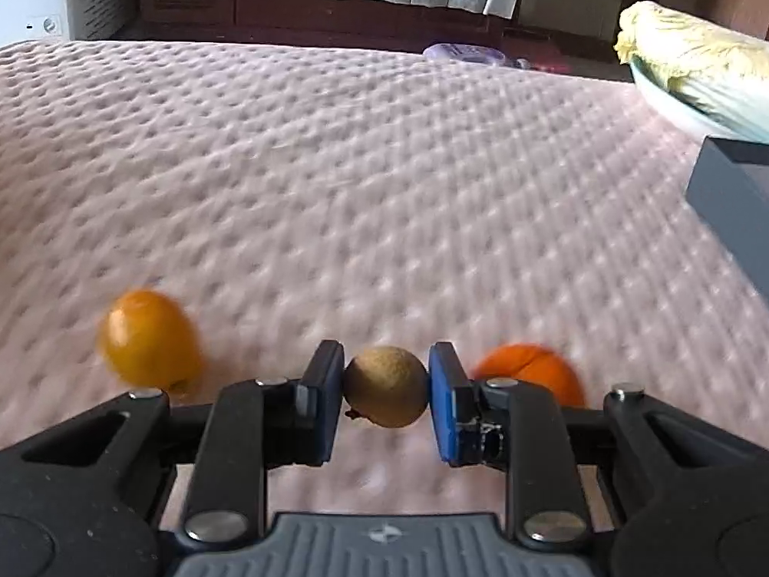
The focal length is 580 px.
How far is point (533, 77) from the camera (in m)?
0.445
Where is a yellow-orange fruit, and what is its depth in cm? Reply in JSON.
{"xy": [151, 344], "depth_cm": 16.4}
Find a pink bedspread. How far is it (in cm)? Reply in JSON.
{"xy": [312, 171], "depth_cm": 29.9}
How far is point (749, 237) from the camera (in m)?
0.257
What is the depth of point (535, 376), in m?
0.160
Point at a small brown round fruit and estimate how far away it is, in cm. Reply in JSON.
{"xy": [387, 384], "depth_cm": 14.1}
